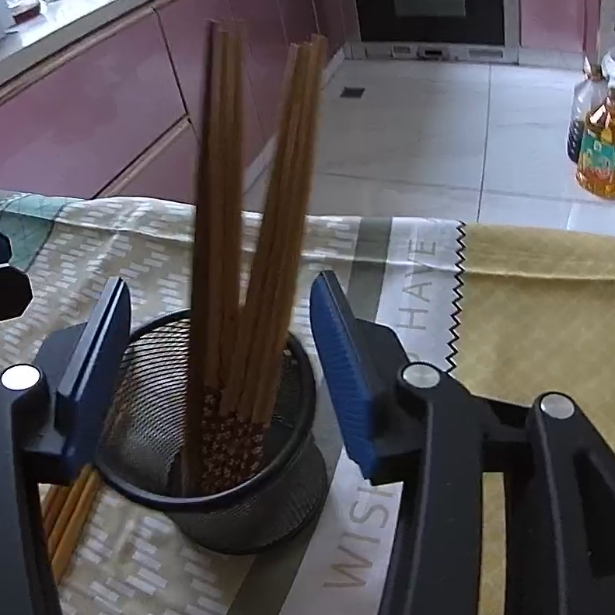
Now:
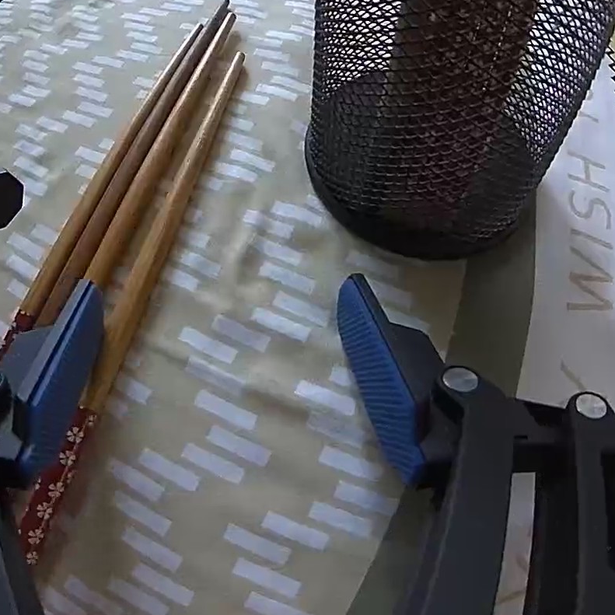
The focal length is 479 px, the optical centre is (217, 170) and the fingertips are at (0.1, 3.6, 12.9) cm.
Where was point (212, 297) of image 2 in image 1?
[107, 568]
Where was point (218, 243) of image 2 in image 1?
[112, 538]
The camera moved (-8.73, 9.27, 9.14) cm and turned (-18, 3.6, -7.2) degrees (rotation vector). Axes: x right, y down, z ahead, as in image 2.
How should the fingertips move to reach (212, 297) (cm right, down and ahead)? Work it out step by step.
In image 1: (107, 568)
Lens distortion: too large to triangulate
Depth ≈ 12.9 cm
Right of the camera = (x - centre x) × depth / focal length = (212 - 217) × 12.9 / 479 = -0.1 cm
Down from the camera = (y - centre y) × depth / focal length = (297 - 170) × 12.9 / 479 = 3.4 cm
From the fingertips = (right, down, depth) - fingertips = (-0.1, 3.4, 12.9) - (0.1, 3.6, 12.9) = (-0.2, -0.2, 0.0) cm
Between the fingers? yes
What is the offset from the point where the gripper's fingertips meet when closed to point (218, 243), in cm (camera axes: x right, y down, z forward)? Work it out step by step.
In image 1: (112, 538)
Lens distortion: too large to triangulate
Depth ≈ 14.0 cm
Right of the camera = (x - centre x) × depth / focal length = (218 - 217) × 14.0 / 479 = 0.0 cm
Down from the camera = (y - centre y) × depth / focal length = (243 - 170) × 14.0 / 479 = 2.1 cm
From the fingertips = (right, down, depth) - fingertips = (0.0, 2.1, 14.0) - (0.1, 3.6, 12.9) = (-0.1, -1.5, 1.1) cm
Between the fingers? maybe
